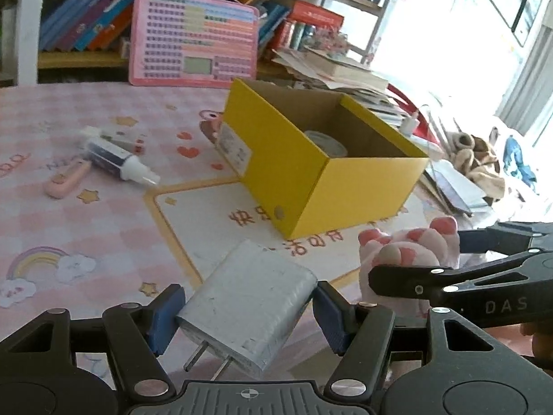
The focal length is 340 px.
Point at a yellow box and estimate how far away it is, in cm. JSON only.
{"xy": [311, 193], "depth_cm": 35.8}
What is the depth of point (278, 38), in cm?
86.2
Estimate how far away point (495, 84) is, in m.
2.271
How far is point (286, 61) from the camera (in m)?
0.807
